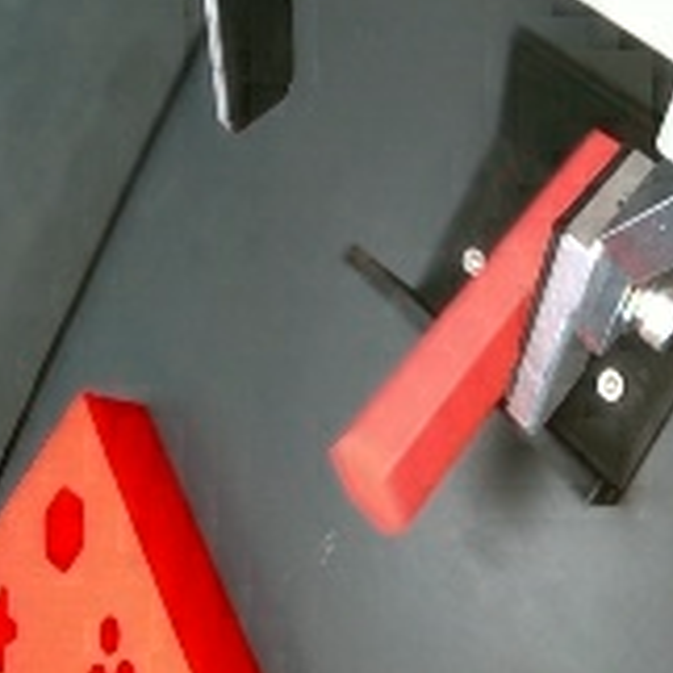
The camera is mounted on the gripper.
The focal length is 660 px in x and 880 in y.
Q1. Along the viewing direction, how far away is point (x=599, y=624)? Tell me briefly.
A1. Approximately 27.4 cm.

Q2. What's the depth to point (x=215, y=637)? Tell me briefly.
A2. It's roughly 34.1 cm from the lens.

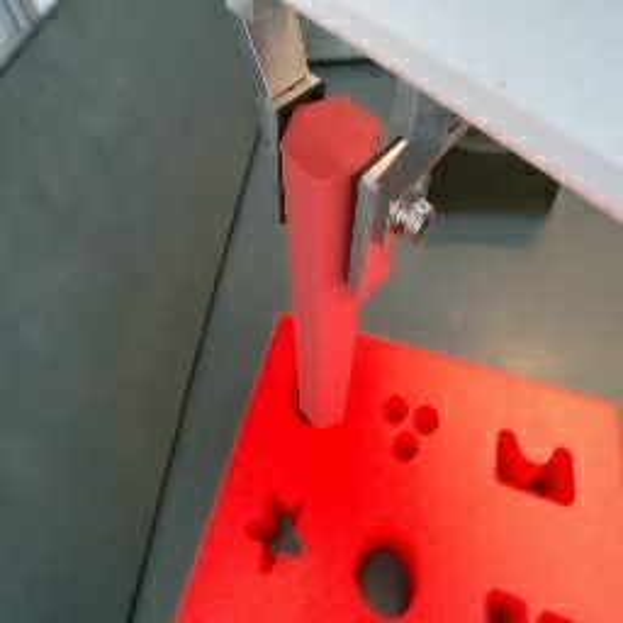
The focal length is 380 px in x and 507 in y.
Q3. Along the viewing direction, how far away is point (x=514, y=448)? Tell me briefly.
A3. Approximately 23.8 cm.

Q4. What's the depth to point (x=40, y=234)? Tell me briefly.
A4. It's roughly 28.4 cm from the lens.

